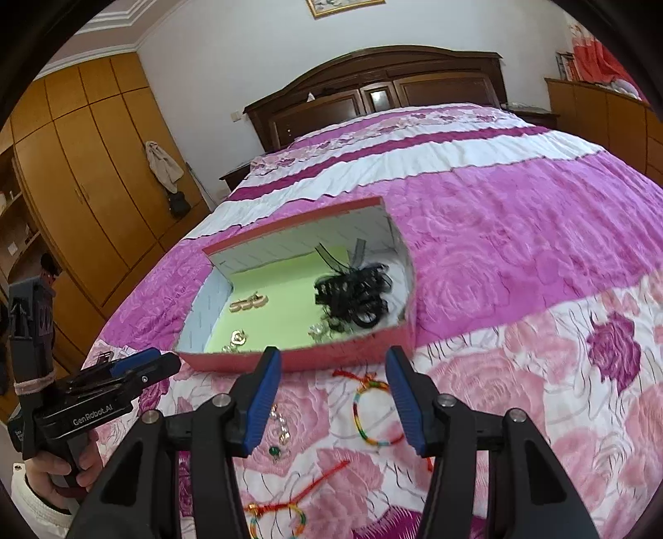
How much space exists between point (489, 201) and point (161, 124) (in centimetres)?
271.6

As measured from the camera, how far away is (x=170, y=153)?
181.3 centimetres

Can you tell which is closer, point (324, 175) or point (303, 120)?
point (324, 175)

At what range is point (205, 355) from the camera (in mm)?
237

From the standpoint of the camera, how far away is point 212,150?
1931mm

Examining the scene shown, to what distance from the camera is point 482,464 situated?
0.119 metres

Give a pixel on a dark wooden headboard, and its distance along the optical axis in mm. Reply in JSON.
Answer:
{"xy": [373, 91], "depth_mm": 1391}

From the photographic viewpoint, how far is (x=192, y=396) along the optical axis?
0.251m

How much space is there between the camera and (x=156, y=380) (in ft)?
0.502

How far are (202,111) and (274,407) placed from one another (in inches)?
97.66

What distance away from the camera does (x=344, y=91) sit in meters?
1.453

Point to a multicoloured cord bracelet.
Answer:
[375,414]

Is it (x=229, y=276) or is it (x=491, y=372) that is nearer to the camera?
(x=491, y=372)

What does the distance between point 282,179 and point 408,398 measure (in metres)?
1.019

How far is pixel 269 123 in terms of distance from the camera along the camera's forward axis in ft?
5.460

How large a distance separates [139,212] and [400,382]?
2.271 metres

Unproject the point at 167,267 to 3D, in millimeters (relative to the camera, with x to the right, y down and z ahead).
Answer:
(-462, -57, 604)

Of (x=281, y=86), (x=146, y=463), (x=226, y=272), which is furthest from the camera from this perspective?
(x=281, y=86)

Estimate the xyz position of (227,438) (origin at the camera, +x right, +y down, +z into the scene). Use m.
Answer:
(-0.031, 0.045, 0.062)
